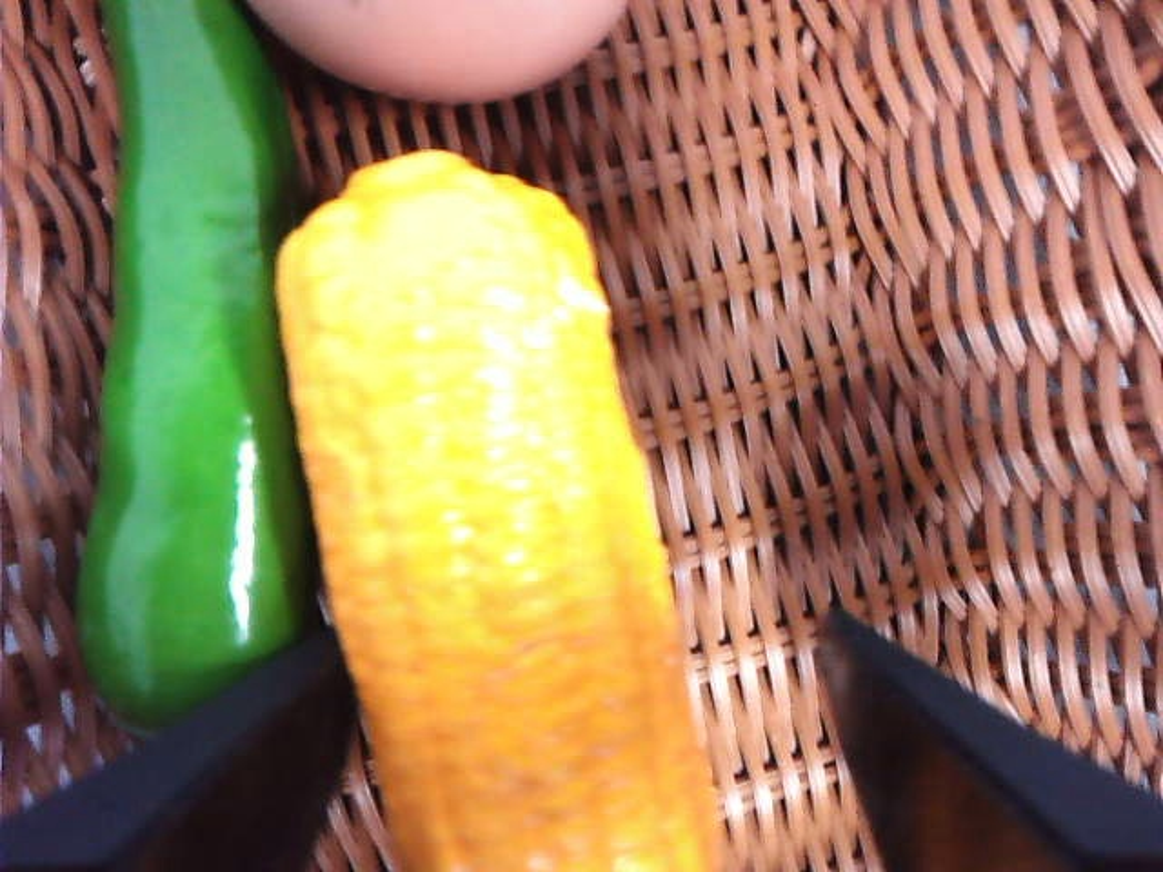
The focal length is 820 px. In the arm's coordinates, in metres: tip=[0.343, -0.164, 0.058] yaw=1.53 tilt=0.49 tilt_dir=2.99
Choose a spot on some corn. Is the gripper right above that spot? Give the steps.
Corn: pixel (493, 547)
Where the gripper would land: (602, 635)
Gap right in the image ≈ -0.015 m
Gap up in the image ≈ 0.013 m
Image right, in the arm's axes = (cos(yaw), sin(yaw)) = (cos(1.53), sin(1.53)) = (0.041, 0.999)
Image up, in the arm's axes = (-sin(yaw), cos(yaw)) = (-0.999, 0.041)
Move = gap right × image right + gap up × image up = -0.015 × (0.041, 0.999) + 0.013 × (-0.999, 0.041) = (-0.014, -0.014) m
Target = tip + move = (0.343, -0.164) + (-0.014, -0.014) = (0.329, -0.178) m
Length of the move = √((-0.014)² + (-0.014)²) = 0.01980 m
Lined up (within 0.02 m)? 0.01980 < 0.02, so yes
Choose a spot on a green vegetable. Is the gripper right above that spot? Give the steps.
Green vegetable: pixel (184, 364)
Where the gripper would land: (602, 635)
Gap right in the image ≈ -0.057 m
Gap up in the image ≈ 0.038 m
Image right, in the arm's axes = (cos(yaw), sin(yaw)) = (cos(1.53), sin(1.53)) = (0.041, 0.999)
Image up, in the arm's axes = (-sin(yaw), cos(yaw)) = (-0.999, 0.041)
Move = gap right × image right + gap up × image up = -0.057 × (0.041, 0.999) + 0.038 × (-0.999, 0.041) = (-0.040, -0.055) m
Target = tip + move = (0.343, -0.164) + (-0.040, -0.055) = (0.303, -0.219) m
Length of the move = √((-0.040)² + (-0.055)²) = 0.068 m
Lined up (within 0.02 m)? 0.068 ≥ 0.02, so no
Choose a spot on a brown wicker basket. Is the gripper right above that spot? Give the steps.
Brown wicker basket: pixel (873, 273)
Where the gripper would land: (602, 635)
Gap right in the image ≈ 0.051 m
Gap up in the image ≈ 0.061 m
Image right, in the arm's axes = (cos(yaw), sin(yaw)) = (cos(1.53), sin(1.53)) = (0.041, 0.999)
Image up, in the arm's axes = (-sin(yaw), cos(yaw)) = (-0.999, 0.041)
Move = gap right × image right + gap up × image up = 0.051 × (0.041, 0.999) + 0.061 × (-0.999, 0.041) = (-0.059, 0.053) m
Target = tip + move = (0.343, -0.164) + (-0.059, 0.053) = (0.284, -0.111) m
Length of the move = √((-0.059)² + 0.053²) = 0.079 m
Lined up (within 0.02 m)? 0.079 ≥ 0.02, so no
